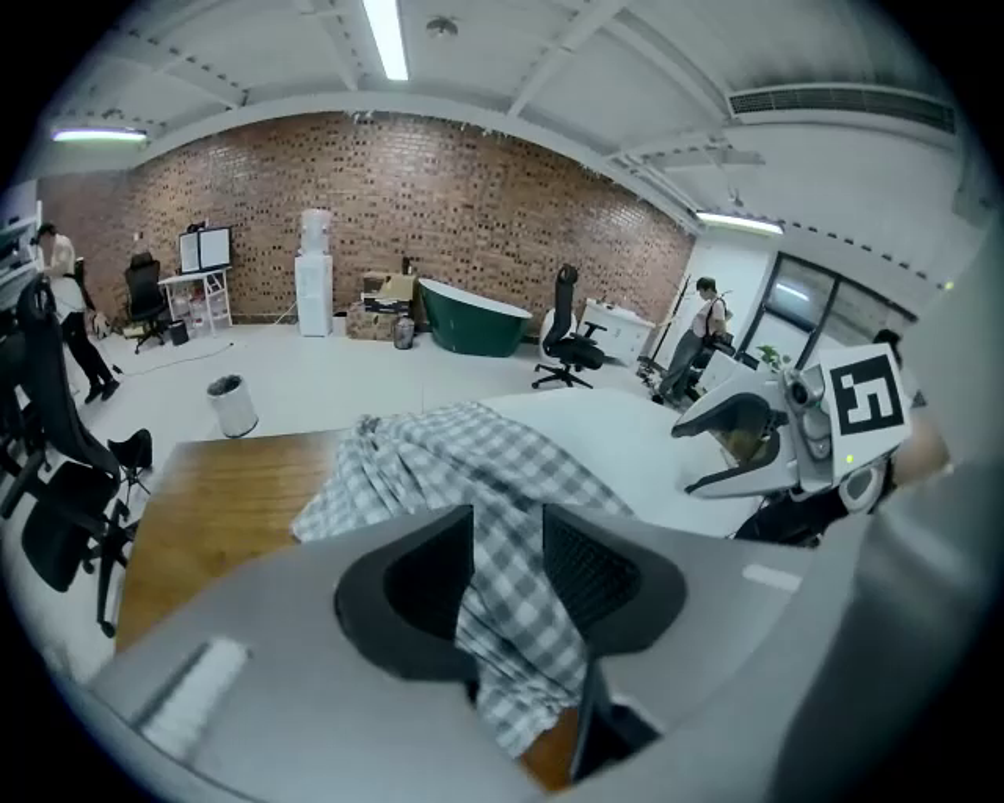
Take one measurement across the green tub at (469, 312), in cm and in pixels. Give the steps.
Physical size ~ 108.9 cm
Edges: (427, 311), (520, 340)
Size in pixels = sqrt((520 - 427)**2 + (340 - 311)**2) = 97 px
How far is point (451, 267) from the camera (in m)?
2.60
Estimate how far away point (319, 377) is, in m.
1.64
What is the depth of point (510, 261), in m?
2.77
